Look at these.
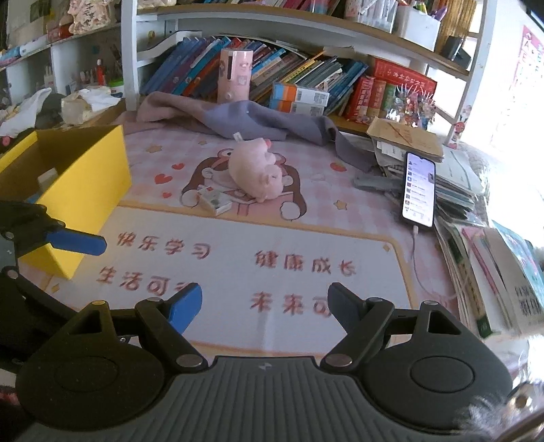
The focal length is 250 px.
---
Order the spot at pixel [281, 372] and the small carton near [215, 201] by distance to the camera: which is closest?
The spot at pixel [281, 372].
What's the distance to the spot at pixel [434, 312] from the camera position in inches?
2.8 inches.
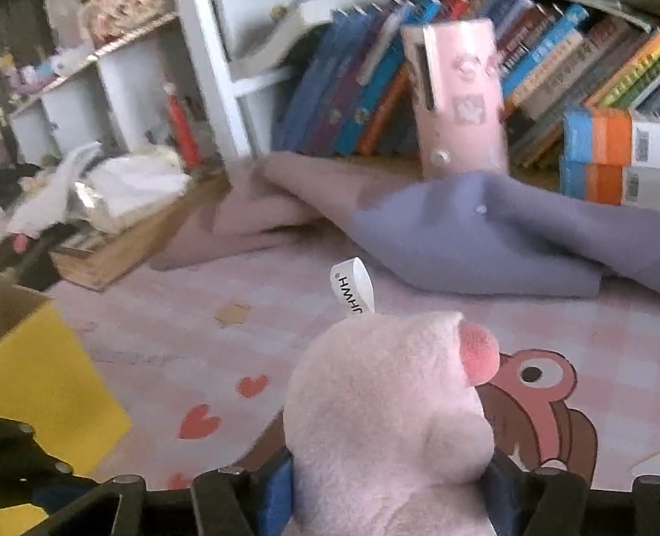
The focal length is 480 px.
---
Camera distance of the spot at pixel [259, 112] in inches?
24.3 inches.
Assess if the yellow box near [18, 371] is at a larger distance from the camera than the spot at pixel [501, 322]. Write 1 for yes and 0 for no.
0
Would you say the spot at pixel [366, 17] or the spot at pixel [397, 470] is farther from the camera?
The spot at pixel [366, 17].
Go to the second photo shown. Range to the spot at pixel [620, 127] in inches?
12.7 inches.
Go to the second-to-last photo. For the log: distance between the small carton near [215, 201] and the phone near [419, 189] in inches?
14.7 inches.
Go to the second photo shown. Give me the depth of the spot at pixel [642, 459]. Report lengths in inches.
7.9 inches.
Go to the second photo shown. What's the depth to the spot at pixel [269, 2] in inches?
24.6 inches.
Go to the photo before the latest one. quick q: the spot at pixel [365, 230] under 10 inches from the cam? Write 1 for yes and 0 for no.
0
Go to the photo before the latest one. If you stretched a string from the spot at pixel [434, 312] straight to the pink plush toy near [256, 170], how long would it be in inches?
13.4 inches.
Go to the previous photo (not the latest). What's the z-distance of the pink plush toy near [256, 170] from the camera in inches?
15.0 inches.
